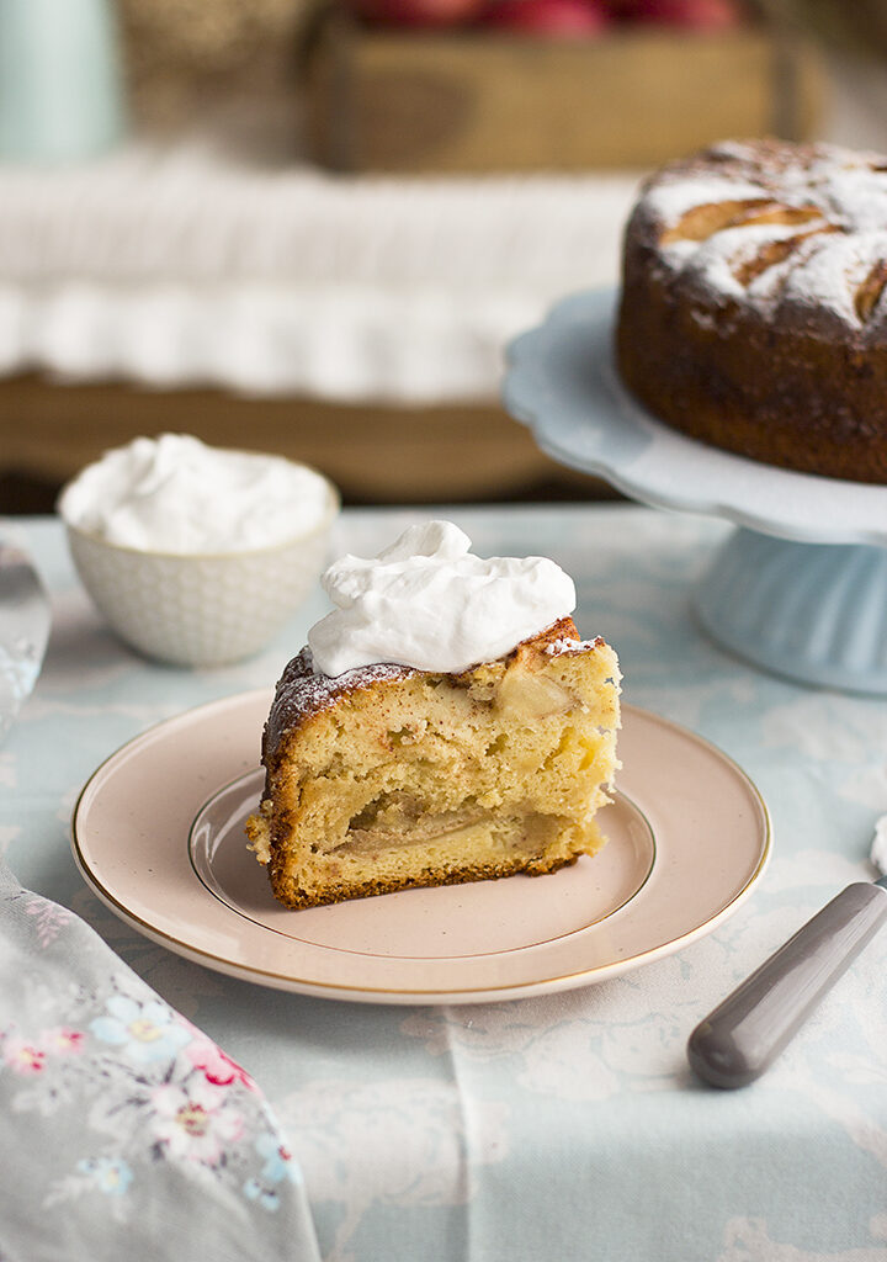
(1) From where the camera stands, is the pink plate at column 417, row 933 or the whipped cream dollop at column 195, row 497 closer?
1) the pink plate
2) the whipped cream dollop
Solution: 1
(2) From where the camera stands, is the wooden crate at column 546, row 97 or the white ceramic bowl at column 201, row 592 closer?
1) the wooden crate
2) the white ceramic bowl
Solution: 2
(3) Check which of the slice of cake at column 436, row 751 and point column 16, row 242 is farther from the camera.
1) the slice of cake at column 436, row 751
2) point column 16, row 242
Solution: 2
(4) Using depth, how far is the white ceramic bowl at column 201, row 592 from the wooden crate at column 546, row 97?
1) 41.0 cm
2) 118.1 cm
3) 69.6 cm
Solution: 3
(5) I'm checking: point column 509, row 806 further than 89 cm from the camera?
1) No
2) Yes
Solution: 1
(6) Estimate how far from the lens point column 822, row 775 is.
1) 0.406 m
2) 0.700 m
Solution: 2
